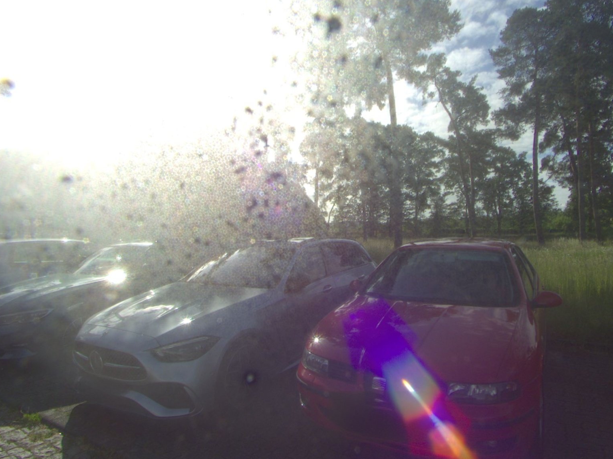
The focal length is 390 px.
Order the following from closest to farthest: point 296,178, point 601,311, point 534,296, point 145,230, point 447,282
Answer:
point 534,296 → point 447,282 → point 601,311 → point 296,178 → point 145,230

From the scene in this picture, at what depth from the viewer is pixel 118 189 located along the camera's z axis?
34415 millimetres

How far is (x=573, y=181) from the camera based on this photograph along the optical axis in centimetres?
4735

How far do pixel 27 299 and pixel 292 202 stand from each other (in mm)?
11704

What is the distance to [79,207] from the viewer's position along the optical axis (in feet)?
180

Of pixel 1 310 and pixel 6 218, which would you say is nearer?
pixel 1 310

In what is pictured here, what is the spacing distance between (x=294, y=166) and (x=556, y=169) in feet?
144

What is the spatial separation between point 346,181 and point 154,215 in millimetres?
32162

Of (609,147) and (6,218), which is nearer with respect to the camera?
(609,147)

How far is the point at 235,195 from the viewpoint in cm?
1087

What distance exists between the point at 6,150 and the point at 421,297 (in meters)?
25.0

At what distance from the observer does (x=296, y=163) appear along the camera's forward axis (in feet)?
47.9

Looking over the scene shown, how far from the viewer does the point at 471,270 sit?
5168 millimetres

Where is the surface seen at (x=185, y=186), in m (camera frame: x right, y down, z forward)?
(-7.69, -2.62, 25.13)

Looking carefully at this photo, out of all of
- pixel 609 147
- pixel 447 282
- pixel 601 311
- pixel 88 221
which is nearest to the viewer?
pixel 447 282

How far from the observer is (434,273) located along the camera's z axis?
455 centimetres

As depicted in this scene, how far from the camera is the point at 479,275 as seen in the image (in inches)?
197

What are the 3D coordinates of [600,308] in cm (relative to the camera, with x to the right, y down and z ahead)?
(456, 118, 604)

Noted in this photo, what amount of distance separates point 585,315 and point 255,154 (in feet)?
27.8

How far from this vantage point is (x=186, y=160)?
410 inches

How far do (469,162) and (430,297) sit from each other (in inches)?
1873

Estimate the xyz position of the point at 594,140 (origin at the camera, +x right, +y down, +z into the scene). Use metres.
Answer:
(27.18, -8.05, 37.07)
